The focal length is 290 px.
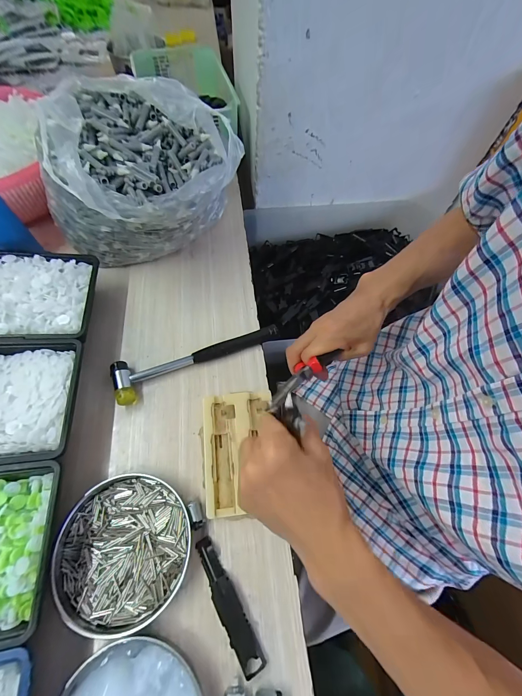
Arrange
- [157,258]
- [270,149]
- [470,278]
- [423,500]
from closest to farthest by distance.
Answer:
[470,278], [423,500], [157,258], [270,149]

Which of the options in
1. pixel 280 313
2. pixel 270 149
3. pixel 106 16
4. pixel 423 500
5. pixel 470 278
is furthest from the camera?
pixel 106 16

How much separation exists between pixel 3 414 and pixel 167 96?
1.495 feet

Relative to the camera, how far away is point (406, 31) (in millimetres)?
436

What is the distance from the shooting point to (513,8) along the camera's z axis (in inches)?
17.05

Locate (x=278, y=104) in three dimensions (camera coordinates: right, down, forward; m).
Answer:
(0.031, -0.431, 0.511)

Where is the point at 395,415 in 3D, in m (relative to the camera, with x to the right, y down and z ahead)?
(0.174, 0.088, 0.375)

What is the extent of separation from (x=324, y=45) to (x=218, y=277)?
385 mm

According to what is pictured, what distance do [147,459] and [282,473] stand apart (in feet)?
0.69

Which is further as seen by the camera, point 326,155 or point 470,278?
point 326,155

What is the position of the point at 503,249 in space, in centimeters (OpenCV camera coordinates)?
(19.9, -8.1, 23.7)

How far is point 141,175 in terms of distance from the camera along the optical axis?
0.38 m

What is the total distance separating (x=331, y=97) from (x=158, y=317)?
1.593 feet

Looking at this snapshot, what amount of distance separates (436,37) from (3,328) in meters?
0.76

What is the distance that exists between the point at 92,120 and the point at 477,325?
0.53 meters

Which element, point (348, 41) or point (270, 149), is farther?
point (270, 149)

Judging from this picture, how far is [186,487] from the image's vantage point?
345 mm

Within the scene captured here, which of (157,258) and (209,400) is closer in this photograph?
(209,400)

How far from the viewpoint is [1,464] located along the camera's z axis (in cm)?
29.3

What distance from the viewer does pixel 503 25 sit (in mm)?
449

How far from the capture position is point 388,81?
1.637 feet

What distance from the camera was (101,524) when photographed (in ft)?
1.04

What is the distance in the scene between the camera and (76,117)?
37.1cm
